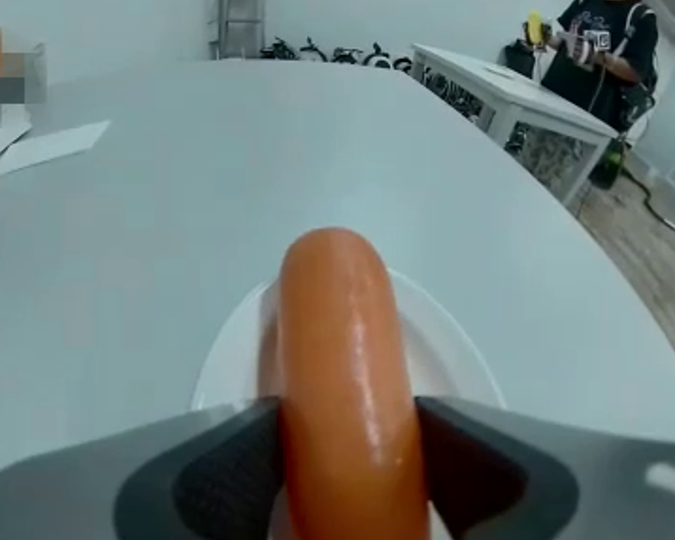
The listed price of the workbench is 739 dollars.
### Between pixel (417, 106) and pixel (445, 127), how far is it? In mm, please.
The real-world distance between pixel (445, 127) and pixel (417, 106) is approximately 77 mm.

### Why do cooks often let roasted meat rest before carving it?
Resting helps the meat hold on to its juices when it is cut.

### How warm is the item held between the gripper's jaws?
Can't tell from the photo.

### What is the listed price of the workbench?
The workbench is listed at 739 dollars.

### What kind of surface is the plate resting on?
It is resting on a smooth, pale tabletop.

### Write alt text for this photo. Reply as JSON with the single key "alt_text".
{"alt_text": "A gripper holds an orange-brown sausage-shaped item above a white plate, with a person standing in the background."}

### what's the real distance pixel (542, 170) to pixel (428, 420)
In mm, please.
Straight-line distance, pixel (542, 170) to pixel (428, 420): 1432 mm.

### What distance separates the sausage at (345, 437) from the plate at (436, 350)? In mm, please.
The Euclidean distance from the sausage at (345, 437) to the plate at (436, 350) measures 75 mm.

